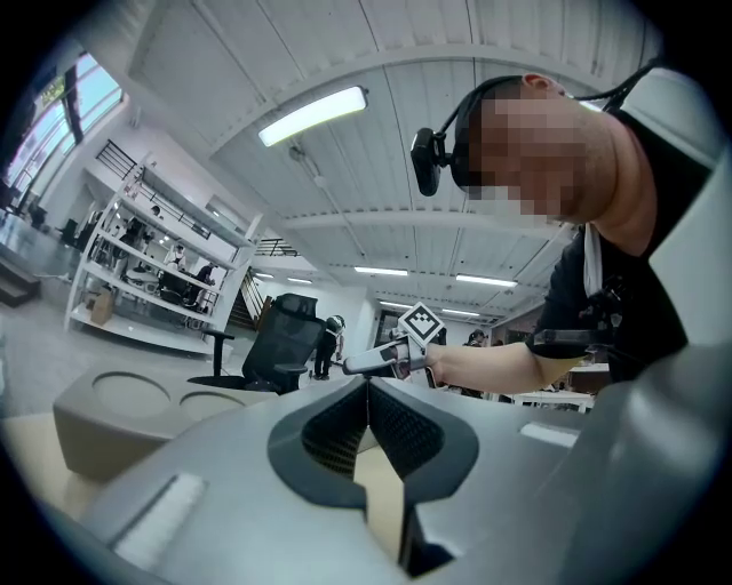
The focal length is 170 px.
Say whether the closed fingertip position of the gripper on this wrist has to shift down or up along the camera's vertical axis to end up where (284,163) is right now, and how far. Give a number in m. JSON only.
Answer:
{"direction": "up", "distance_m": 1.861}

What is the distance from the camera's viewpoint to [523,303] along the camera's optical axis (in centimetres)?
394.4

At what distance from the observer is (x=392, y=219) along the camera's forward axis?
246.6 cm

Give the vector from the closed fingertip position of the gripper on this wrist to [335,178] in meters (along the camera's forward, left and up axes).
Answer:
(2.053, 0.426, 1.638)

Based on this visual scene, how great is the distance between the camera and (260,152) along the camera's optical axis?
1.802 metres

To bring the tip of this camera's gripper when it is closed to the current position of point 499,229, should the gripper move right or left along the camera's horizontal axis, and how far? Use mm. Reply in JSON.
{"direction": "right", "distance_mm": 1841}

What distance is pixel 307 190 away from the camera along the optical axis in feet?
8.057

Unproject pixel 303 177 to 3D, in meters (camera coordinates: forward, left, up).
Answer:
(2.205, 0.912, 1.681)

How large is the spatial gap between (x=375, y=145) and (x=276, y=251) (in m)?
5.541

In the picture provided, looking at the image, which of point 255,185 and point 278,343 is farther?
point 255,185

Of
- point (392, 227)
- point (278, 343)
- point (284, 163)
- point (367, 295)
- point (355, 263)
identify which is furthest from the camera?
point (367, 295)

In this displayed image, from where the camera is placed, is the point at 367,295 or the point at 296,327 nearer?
the point at 296,327

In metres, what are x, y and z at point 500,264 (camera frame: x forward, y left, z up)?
(2.888, -2.664, 0.526)

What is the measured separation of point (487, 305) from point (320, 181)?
5.602 m

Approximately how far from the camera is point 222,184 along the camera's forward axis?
2.112m

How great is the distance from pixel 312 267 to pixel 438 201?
12.835ft

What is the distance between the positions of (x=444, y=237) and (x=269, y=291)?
5.869 m

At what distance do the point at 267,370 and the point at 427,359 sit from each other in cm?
112.6

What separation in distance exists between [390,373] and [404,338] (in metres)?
0.068

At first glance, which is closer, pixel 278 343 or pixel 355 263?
pixel 278 343

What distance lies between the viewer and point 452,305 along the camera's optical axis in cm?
518.5

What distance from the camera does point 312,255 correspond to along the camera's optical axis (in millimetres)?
4399

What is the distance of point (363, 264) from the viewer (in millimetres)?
4581

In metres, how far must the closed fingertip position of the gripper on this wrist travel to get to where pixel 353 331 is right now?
4.937

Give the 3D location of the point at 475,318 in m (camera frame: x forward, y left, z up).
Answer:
(5.323, -3.772, -0.936)

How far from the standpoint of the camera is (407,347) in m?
0.303

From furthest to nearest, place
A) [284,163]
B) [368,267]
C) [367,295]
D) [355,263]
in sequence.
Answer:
[367,295]
[355,263]
[368,267]
[284,163]
